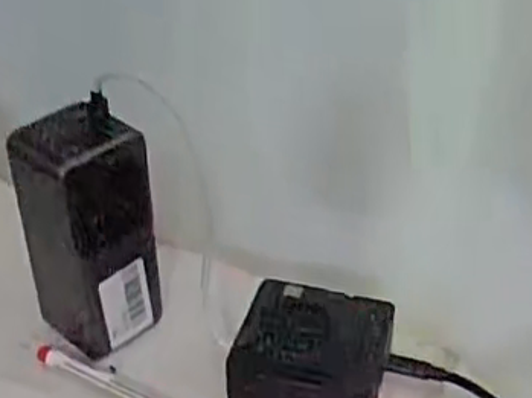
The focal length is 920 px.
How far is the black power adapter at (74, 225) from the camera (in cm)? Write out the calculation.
Edge pixels: (65, 106), (118, 349)
True size ≈ 13.2 cm
Size in the image = √((118 − 65)² + (349 − 106)²) = 249 px
Distance from the camera = focal length × true size ÷ size in the image = 920 × 13.2 ÷ 249 = 48.8 cm
